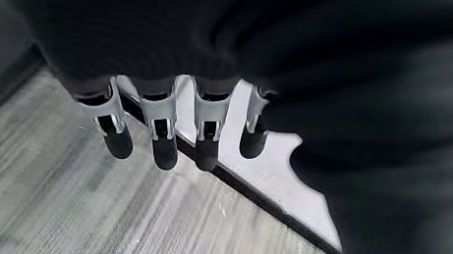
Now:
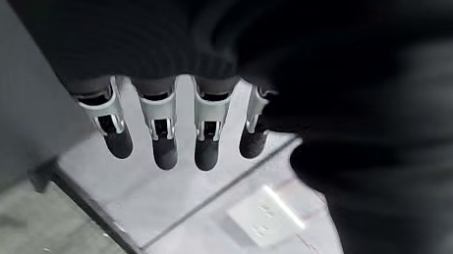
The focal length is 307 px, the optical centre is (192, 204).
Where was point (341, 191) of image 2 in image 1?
on the gripper
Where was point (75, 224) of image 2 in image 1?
hidden
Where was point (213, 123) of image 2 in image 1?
on the gripper
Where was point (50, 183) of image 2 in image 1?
hidden
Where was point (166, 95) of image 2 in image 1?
on the gripper
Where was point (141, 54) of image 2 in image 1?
on the gripper
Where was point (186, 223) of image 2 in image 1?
hidden
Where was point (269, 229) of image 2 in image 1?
hidden
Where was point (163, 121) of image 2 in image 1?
on the gripper
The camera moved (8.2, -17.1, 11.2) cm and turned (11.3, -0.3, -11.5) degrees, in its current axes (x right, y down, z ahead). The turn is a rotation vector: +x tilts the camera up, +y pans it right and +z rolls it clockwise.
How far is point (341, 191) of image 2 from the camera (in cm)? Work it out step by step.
Same point in image 1: it moves with the camera, so can't triangulate
Estimated depth ≈ 6.6 cm
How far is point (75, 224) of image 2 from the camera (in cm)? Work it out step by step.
Same point in image 1: hidden, so can't triangulate
Estimated depth ≈ 72.3 cm
